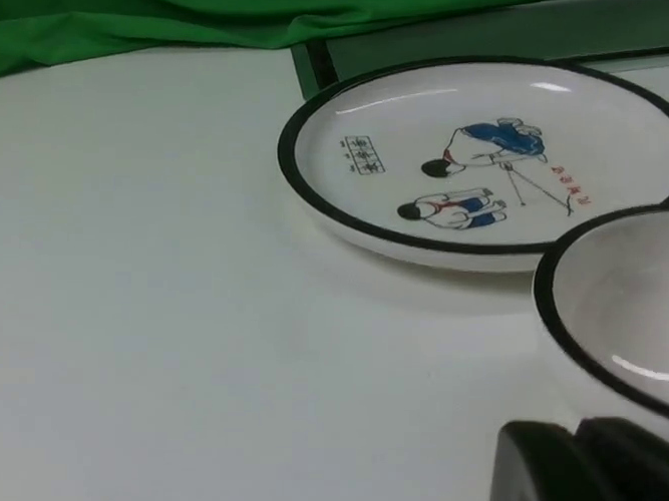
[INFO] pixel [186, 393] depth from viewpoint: 34 cm
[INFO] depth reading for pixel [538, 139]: 48 cm
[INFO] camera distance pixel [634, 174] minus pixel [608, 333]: 11 cm
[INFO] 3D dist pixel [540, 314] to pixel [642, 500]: 19 cm
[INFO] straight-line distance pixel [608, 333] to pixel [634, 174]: 13 cm
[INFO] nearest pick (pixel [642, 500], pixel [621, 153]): pixel [642, 500]
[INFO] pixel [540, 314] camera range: 28 cm
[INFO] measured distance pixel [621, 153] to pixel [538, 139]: 4 cm
